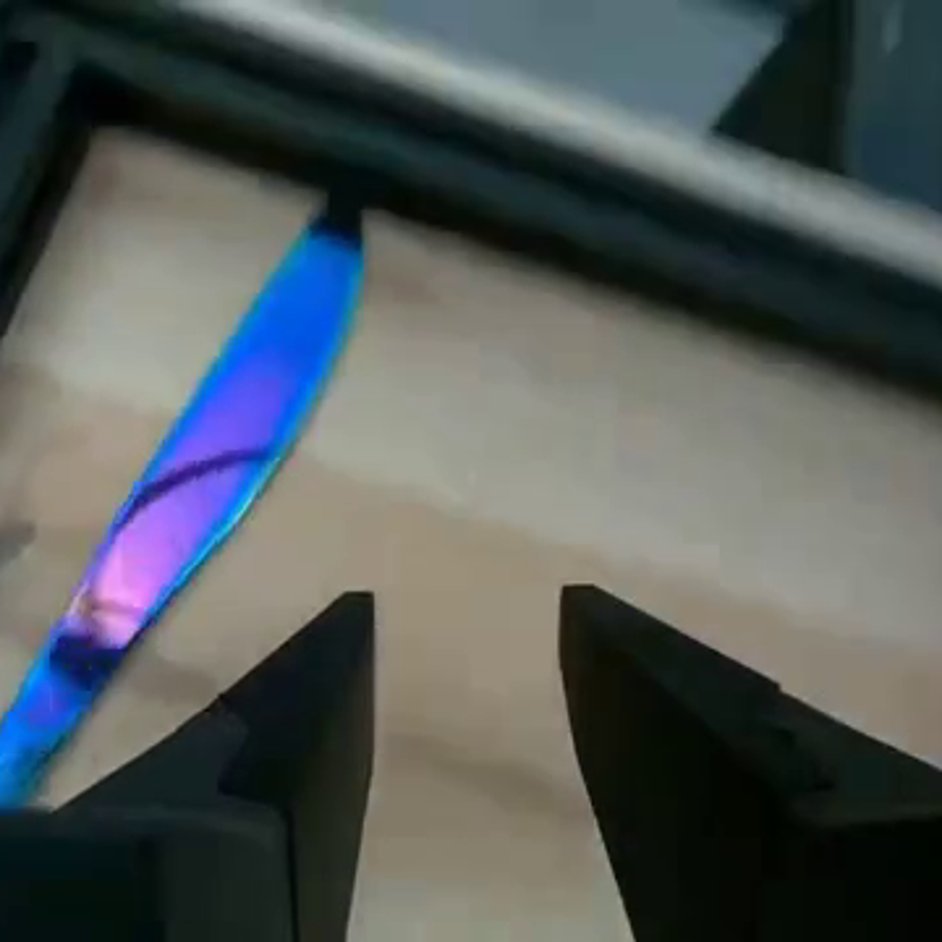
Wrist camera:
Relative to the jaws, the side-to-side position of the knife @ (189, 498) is 4.8 centimeters left.
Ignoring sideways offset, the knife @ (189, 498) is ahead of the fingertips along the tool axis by 5.1 centimeters.
